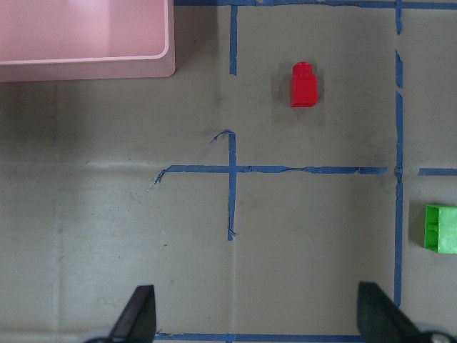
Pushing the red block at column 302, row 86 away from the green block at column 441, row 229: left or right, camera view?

left

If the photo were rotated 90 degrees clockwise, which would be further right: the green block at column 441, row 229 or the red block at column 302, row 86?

the red block

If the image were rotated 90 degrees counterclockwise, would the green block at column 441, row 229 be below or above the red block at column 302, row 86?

above

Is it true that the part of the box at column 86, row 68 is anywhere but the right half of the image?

yes

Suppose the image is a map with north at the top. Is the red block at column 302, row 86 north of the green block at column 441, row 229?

yes

